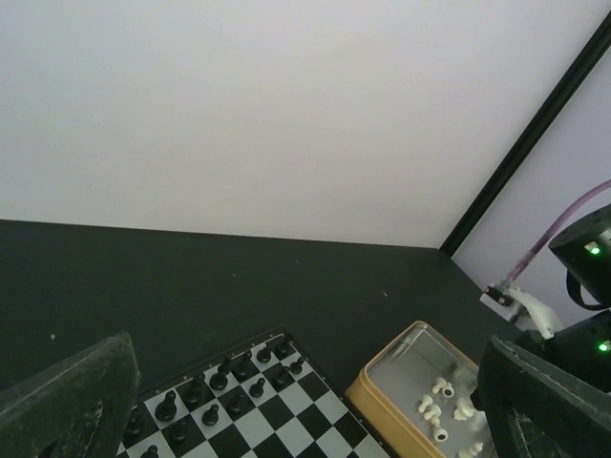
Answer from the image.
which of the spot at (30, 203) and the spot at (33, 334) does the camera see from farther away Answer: It's the spot at (30, 203).
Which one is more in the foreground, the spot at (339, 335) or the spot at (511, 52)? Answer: Closer: the spot at (339, 335)
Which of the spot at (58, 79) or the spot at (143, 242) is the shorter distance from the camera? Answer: The spot at (58, 79), I think.
